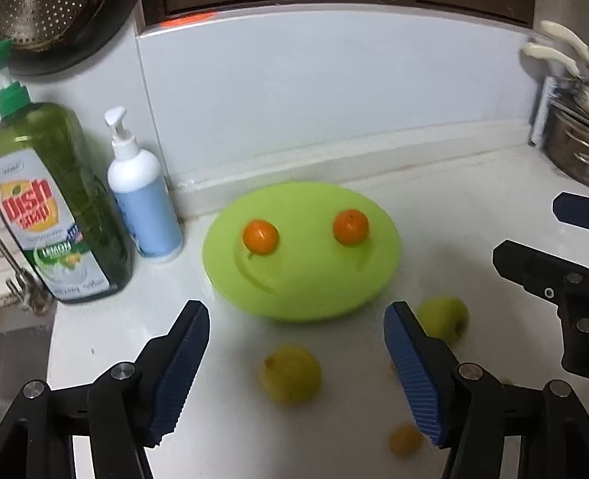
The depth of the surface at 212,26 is 303 mm.
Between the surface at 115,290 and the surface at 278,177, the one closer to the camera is the surface at 115,290.
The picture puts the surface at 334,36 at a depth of 355 mm.
